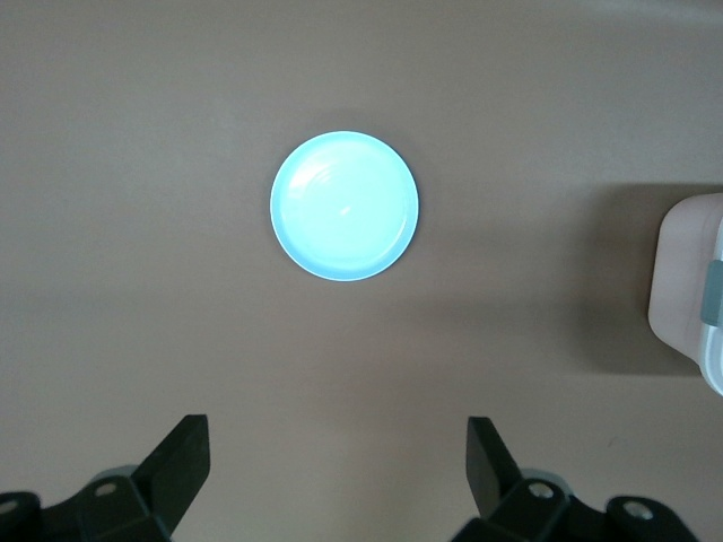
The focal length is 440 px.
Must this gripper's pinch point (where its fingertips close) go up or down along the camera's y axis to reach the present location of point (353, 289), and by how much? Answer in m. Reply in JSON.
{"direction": "up", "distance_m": 0.044}

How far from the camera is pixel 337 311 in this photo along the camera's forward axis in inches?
23.26

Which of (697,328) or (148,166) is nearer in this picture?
(697,328)

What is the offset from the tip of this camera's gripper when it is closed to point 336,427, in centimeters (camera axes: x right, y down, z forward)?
(-3.1, 15.3, 45.6)

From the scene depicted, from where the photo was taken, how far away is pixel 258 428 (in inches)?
24.54

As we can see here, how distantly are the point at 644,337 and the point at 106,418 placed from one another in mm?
762

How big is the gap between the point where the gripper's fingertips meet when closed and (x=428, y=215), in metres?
0.436

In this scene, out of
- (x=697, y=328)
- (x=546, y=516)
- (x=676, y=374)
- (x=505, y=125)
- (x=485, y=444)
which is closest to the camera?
(x=546, y=516)

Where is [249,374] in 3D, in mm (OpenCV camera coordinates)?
(-162, 137, 609)

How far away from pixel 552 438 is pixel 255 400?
42.5cm

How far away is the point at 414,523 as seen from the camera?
646 millimetres

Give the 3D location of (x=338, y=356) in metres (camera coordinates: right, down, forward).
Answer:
(-0.037, 0.110, 0.602)

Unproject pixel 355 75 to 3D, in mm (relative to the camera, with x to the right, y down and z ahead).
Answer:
(-12, -248, 538)

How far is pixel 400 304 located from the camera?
58.8 cm

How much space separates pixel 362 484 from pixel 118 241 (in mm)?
482

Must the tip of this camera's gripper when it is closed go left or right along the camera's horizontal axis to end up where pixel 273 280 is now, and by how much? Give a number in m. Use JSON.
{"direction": "left", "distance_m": 0.111}

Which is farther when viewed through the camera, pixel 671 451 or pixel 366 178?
pixel 671 451

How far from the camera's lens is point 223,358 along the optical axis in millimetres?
606

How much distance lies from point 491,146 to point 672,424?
466 mm

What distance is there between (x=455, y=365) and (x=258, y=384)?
0.276 m

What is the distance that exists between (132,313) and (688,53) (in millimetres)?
782

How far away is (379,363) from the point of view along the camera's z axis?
0.603 metres

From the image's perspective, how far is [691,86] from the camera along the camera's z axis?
0.532 meters

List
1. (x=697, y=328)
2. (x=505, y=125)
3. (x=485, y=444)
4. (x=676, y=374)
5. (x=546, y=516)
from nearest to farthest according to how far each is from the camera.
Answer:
(x=546, y=516) → (x=485, y=444) → (x=697, y=328) → (x=505, y=125) → (x=676, y=374)

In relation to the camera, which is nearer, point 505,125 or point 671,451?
point 505,125

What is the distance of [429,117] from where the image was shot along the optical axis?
1.788 feet

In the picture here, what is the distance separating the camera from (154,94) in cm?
54.6
